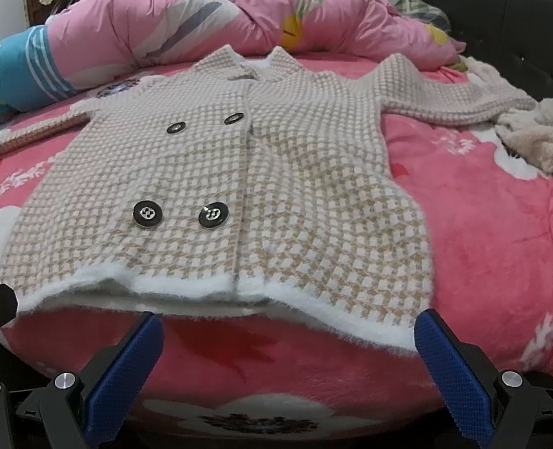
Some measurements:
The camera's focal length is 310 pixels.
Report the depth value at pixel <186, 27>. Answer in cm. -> About 66.8 cm.
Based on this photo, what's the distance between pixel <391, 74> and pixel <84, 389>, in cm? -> About 56.4 cm.
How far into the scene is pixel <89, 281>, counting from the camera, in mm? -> About 202 mm.
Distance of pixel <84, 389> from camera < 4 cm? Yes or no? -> No.
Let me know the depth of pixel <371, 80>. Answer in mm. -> About 474 mm.
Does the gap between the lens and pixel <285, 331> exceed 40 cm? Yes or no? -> No.
